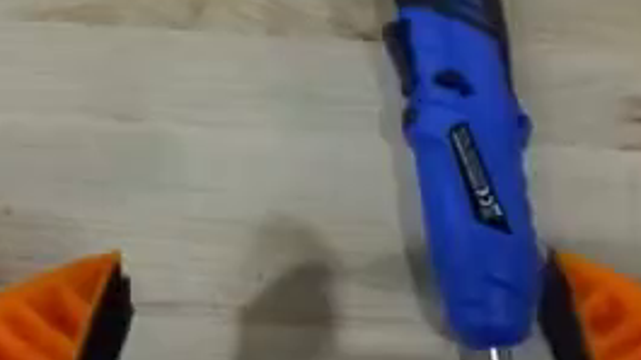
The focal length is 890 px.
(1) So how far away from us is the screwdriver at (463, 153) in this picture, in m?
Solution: 0.378 m.
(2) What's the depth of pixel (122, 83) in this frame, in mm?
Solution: Its depth is about 428 mm.
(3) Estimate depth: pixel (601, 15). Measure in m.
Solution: Roughly 0.430 m from the viewpoint.
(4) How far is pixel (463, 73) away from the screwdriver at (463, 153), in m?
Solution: Best guess: 0.036 m.
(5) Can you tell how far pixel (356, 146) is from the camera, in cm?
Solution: The camera is 42.2 cm from pixel (356, 146).
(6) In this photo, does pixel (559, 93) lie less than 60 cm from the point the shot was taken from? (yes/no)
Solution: yes
